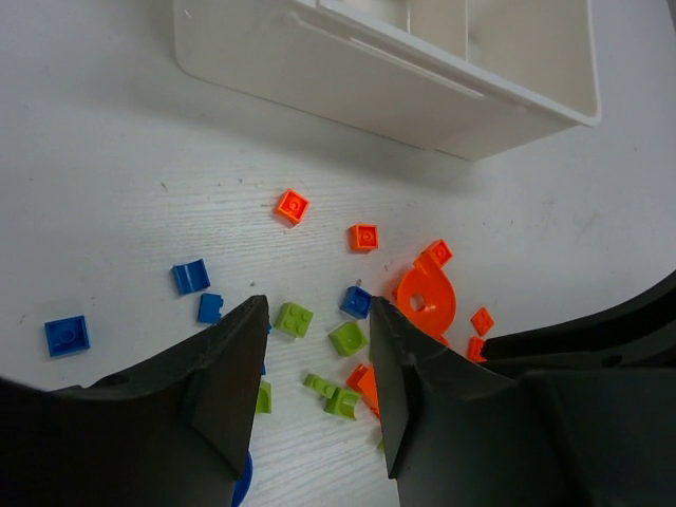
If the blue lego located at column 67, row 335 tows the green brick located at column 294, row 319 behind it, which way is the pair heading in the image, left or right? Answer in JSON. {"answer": "left"}
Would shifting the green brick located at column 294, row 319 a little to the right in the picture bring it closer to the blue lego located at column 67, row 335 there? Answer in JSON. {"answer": "no"}
